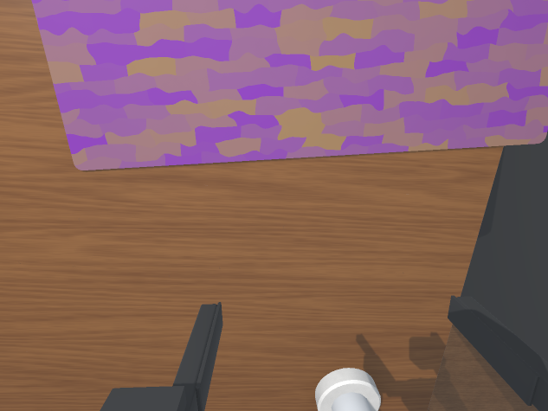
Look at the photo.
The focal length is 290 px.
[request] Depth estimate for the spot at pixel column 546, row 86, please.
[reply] Looks like 31.2cm.
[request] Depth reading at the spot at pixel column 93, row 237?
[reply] I'd say 33.7cm.
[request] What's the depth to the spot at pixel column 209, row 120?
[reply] 30.3cm.
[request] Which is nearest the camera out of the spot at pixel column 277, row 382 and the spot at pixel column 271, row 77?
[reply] That would be the spot at pixel column 271, row 77.
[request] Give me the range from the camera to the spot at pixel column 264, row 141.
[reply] Maybe 31.2cm.
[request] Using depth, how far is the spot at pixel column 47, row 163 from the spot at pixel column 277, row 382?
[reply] It's about 40.1cm.
